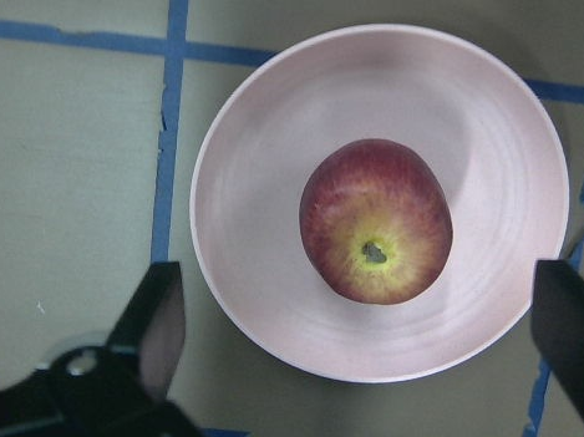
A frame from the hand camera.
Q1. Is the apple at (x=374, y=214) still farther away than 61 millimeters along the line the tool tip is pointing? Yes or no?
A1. Yes.

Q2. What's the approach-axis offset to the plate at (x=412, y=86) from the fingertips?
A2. About 15.7 centimeters.

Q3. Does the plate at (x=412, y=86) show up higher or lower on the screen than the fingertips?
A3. Higher.

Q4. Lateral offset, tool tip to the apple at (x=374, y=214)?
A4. Right 1.3 centimeters.

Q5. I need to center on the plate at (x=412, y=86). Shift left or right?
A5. Right.

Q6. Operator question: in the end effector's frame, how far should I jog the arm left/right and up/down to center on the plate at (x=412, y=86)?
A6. Right 3.7 centimeters; up 3.4 centimeters.

